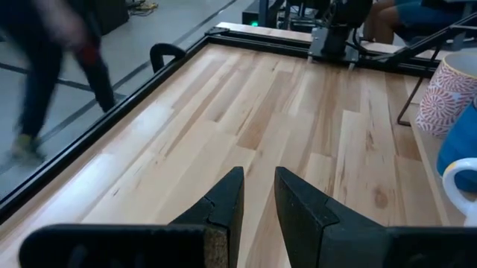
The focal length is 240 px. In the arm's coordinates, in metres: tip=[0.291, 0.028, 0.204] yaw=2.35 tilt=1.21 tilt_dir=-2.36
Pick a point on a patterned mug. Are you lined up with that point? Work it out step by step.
Patterned mug: at (447, 89)
Where the gripper would land if it went straight down: below the picture
Offset right in the picture ≈ 0.274 m
Offset up in the picture ≈ 0.222 m
Picture right, in the arm's axes = (cos(yaw), sin(yaw)) = (cos(2.35), sin(2.35)) = (-0.703, 0.711)
Picture up, in the arm's axes = (-sin(yaw), cos(yaw)) = (-0.711, -0.703)
Move = offset right × picture right + offset up × picture up = 0.274 × (-0.703, 0.711) + 0.222 × (-0.711, -0.703) = (-0.350, 0.039) m
New position = tip + move = (0.291, 0.028) + (-0.350, 0.039) = (-0.059, 0.067) m
Distance to move = √((-0.350)² + 0.039²) = 0.352 m
Lined up (within 0.02 m)? 0.352 ≥ 0.02, so no
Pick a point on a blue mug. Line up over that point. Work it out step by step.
Blue mug: at (458, 145)
Where the gripper would land if it went straight down: below the picture
Offset right in the picture ≈ 0.252 m
Offset up in the picture ≈ 0.141 m
Picture right, in the arm's axes = (cos(yaw), sin(yaw)) = (cos(2.35), sin(2.35)) = (-0.703, 0.711)
Picture up, in the arm's axes = (-sin(yaw), cos(yaw)) = (-0.711, -0.703)
Move = offset right × picture right + offset up × picture up = 0.252 × (-0.703, 0.711) + 0.141 × (-0.711, -0.703) = (-0.277, 0.080) m
New position = tip + move = (0.291, 0.028) + (-0.277, 0.080) = (0.014, 0.108) m
Distance to move = √((-0.277)² + 0.080²) = 0.288 m
Already lined up (within 0.02 m)? 0.288 ≥ 0.02, so no
